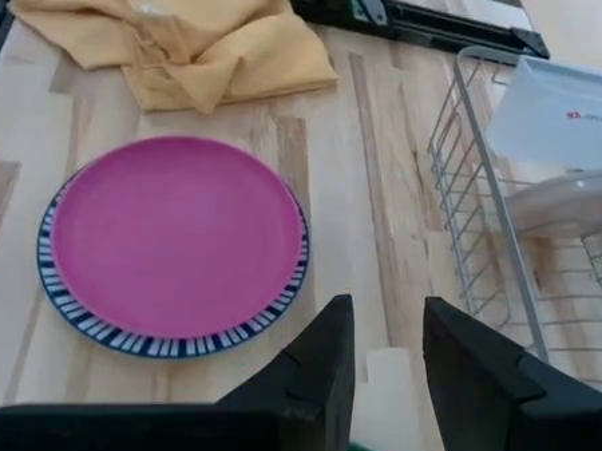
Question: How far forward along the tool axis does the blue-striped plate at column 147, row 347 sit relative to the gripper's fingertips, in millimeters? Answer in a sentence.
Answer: The forward offset of the blue-striped plate at column 147, row 347 from the gripper's fingertips along the tool axis is 173 millimeters.

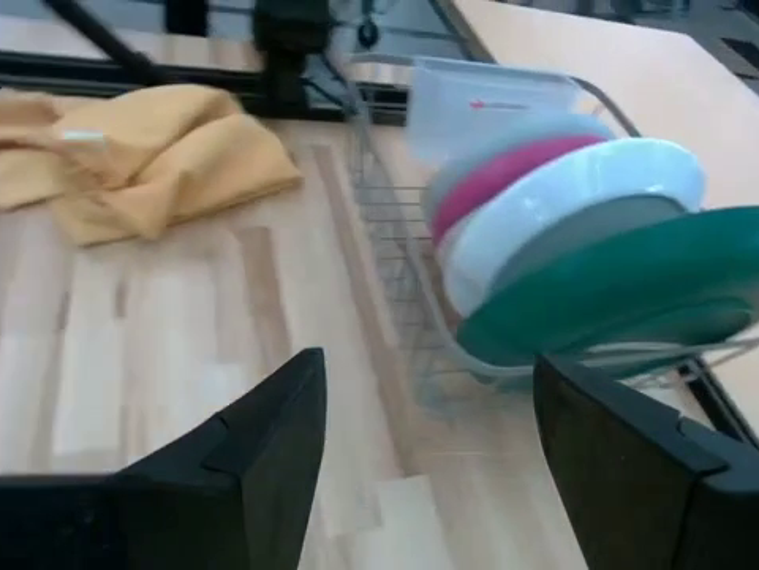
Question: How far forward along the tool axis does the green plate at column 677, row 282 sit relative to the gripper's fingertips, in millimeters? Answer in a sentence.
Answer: The forward offset of the green plate at column 677, row 282 from the gripper's fingertips along the tool axis is 174 millimeters.

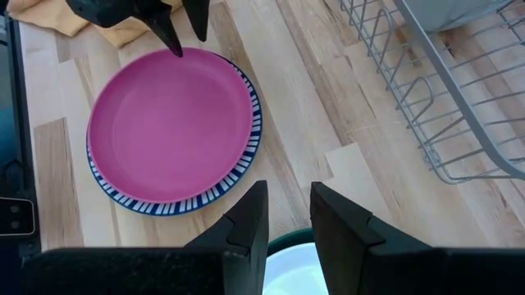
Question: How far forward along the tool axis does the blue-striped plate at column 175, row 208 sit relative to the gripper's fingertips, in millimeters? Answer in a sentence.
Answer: The forward offset of the blue-striped plate at column 175, row 208 from the gripper's fingertips along the tool axis is 153 millimeters.

